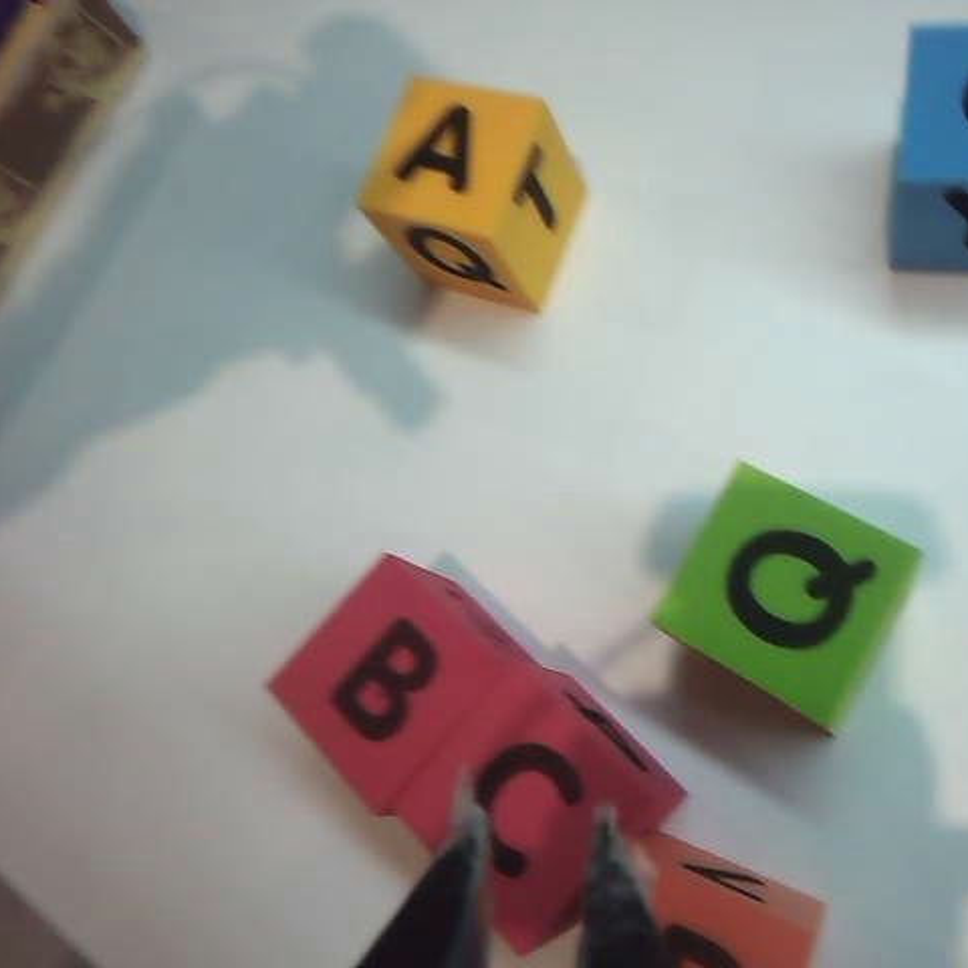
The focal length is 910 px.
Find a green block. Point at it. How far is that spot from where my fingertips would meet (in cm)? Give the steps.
Where the fingertips would meet: pixel (533, 838), depth ≈ 9.6 cm
Green block: pixel (789, 589), depth ≈ 23.1 cm
Ahead = object depth − fingertip depth = 23.1 − 9.6 = 13.5 cm
Right of the fingertips ≈ 5.2 cm
Down from the fingertips ≈ -1.0 cm
Total distance = √(ahead² + right² + down²) = √(13.5² + 5.2² + (-1.0)²) = 14.5 cm
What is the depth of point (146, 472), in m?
0.35
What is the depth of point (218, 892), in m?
0.30
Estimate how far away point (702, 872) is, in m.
0.23
